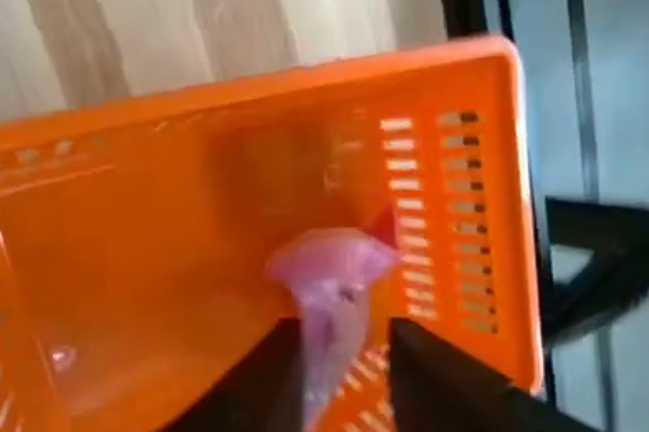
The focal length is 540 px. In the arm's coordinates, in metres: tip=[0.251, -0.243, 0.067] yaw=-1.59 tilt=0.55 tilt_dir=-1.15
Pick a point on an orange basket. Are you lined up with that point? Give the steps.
Orange basket: at (27, 214)
Where the gripper would land: (221, 277)
Gap right in the picture ≈ -0.055 m
Gap up in the picture ≈ 0.023 m
Picture right, in the arm's axes = (cos(yaw), sin(yaw)) = (cos(-1.59), sin(-1.59)) = (-0.019, -1.000)
Picture up, in the arm's axes = (-sin(yaw), cos(yaw)) = (1.000, -0.019)
Move = gap right × picture right + gap up × picture up = -0.055 × (-0.019, -1.000) + 0.023 × (1.000, -0.019) = (0.024, 0.055) m
Target = tip + move = (0.251, -0.243) + (0.024, 0.055) = (0.275, -0.188) m
Length of the move = √(0.024² + 0.055²) = 0.060 m
Lined up (within 0.02 m)? 0.060 ≥ 0.02, so no
